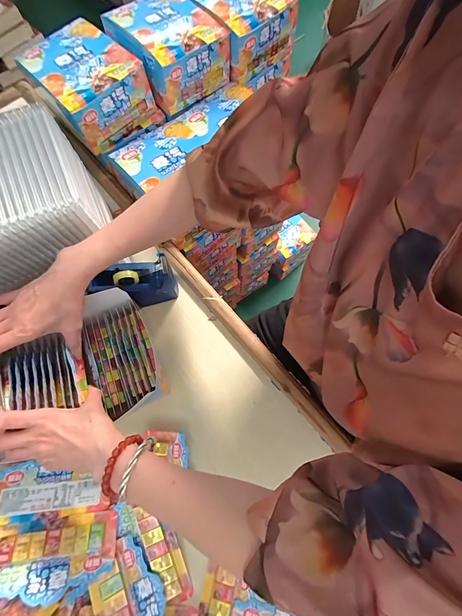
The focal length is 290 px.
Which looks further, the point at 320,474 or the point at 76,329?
the point at 76,329

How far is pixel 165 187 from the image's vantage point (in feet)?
1.136

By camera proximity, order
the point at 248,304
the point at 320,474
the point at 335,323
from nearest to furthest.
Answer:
1. the point at 320,474
2. the point at 335,323
3. the point at 248,304

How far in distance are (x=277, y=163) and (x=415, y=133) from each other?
0.379 ft

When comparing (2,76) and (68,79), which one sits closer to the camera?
(68,79)

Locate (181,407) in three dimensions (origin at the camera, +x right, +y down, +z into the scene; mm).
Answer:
(-80, 156, 451)

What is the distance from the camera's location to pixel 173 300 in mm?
503

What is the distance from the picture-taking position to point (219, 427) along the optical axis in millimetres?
448

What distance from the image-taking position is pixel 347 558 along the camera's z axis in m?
0.184

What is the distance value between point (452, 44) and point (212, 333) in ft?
1.342

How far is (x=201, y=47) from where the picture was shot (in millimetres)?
496

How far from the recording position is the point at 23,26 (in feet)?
4.153

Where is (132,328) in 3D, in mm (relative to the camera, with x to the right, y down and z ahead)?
(-154, 32, 443)

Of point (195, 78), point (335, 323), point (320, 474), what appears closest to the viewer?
point (320, 474)

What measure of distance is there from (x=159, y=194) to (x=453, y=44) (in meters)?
0.281

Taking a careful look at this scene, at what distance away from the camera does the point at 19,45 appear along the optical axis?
1281mm

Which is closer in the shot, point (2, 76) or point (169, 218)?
point (169, 218)

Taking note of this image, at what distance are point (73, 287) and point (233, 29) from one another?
21.18 inches

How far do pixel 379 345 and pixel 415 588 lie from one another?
0.471 ft

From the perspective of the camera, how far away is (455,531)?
154mm

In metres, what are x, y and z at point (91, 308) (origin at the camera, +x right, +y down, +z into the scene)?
(-0.211, 0.000, 0.425)

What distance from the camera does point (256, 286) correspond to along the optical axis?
3.696 feet

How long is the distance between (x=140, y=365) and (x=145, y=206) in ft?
0.736
